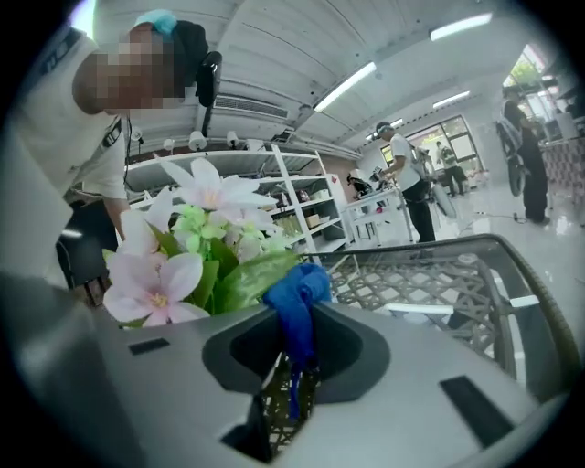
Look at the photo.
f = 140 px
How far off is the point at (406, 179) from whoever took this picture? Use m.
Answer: ~1.128 m.
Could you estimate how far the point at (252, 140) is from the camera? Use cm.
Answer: ~171.9 cm.
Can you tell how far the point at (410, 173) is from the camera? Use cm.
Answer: ~107.3 cm.
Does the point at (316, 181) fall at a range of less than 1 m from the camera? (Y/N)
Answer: N.
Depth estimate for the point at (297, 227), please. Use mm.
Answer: ~1909 mm.
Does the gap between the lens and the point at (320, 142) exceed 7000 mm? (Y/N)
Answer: N.
